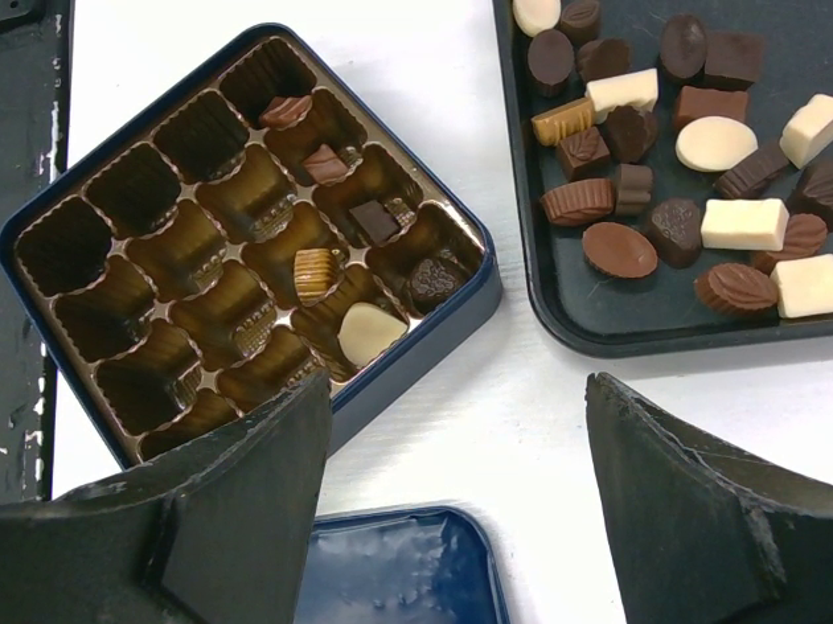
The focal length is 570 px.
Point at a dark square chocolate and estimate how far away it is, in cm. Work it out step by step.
Pixel: (735, 49)
Edge pixels: (707, 59), (762, 64)
Apparent size = sqrt((762 - 707)^2 + (64 - 59)^2) = 55 px
True size: about 2.8 cm
Distance from the camera = focal length * true size / apparent size = 570 * 2.8 / 55 = 29.0 cm
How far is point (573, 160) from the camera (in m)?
0.294
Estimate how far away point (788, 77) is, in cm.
30.6
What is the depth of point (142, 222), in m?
0.317
